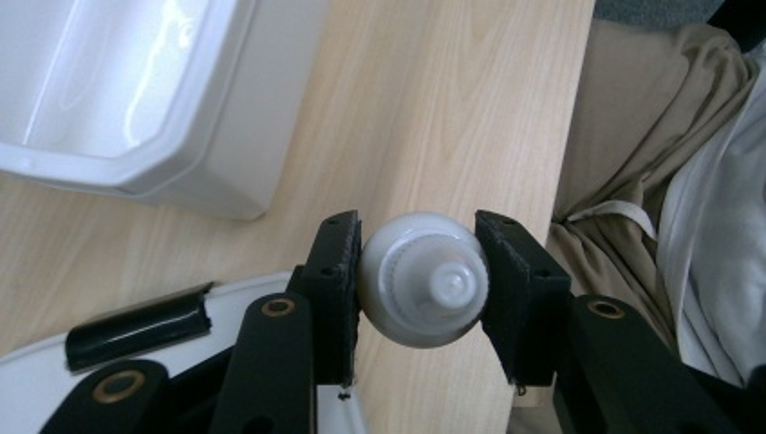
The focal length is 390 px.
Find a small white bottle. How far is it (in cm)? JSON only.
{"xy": [423, 281], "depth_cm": 8.0}
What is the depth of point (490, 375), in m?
0.218
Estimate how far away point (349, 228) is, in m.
0.096
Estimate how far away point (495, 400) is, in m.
0.216
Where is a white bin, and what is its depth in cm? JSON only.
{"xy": [152, 85], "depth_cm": 24.2}
